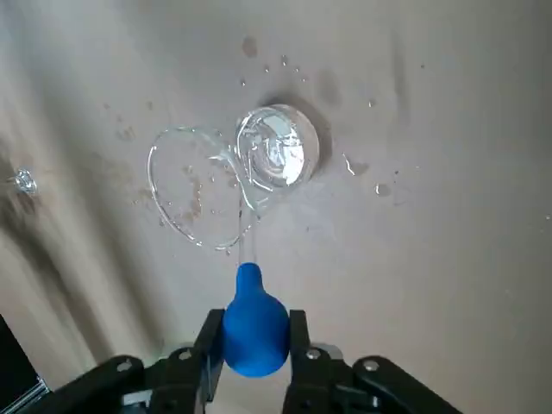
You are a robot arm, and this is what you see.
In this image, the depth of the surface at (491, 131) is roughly 0.23 meters.
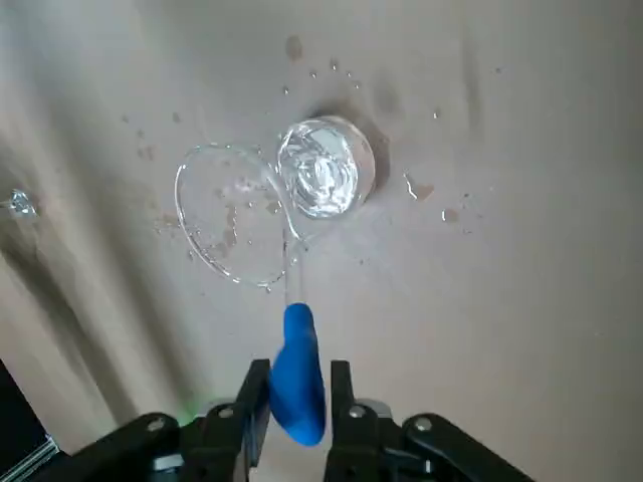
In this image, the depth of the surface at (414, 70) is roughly 0.26 meters.
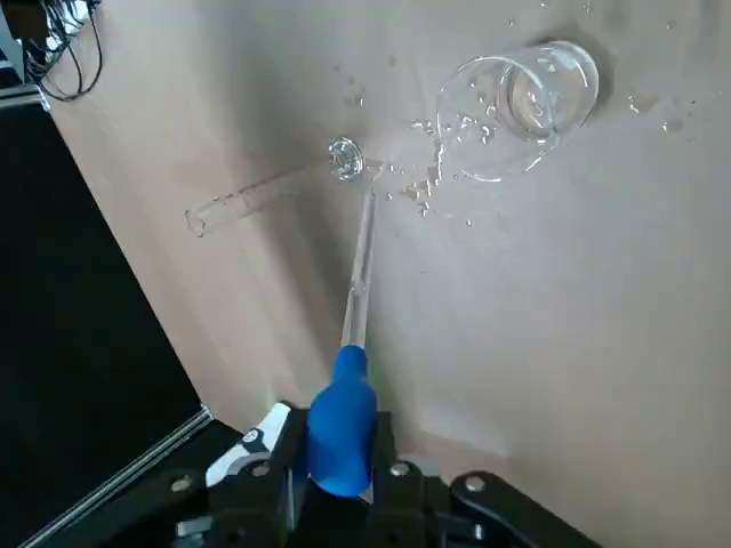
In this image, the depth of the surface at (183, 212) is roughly 1.01 meters.
